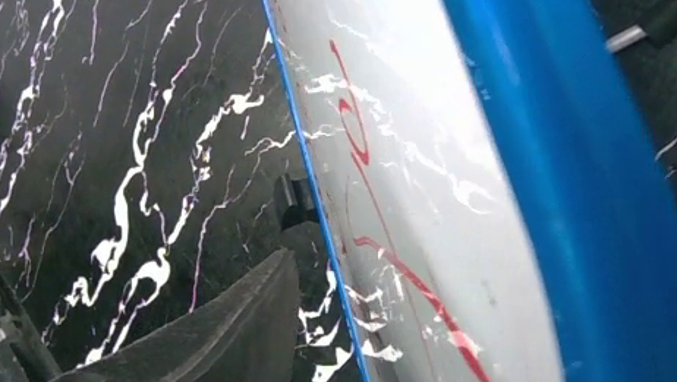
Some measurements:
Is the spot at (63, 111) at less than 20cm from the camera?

no

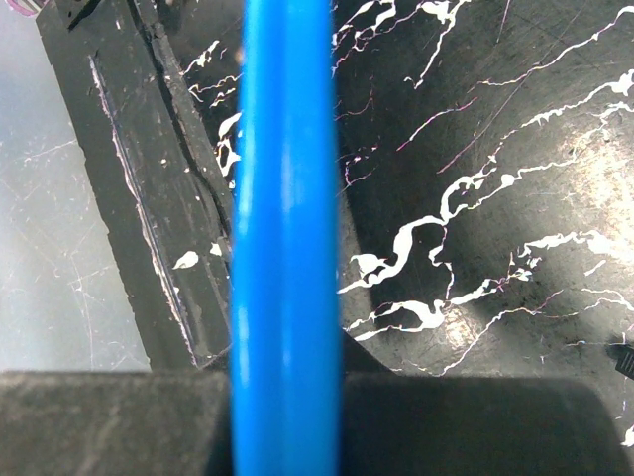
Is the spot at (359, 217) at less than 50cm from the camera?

yes

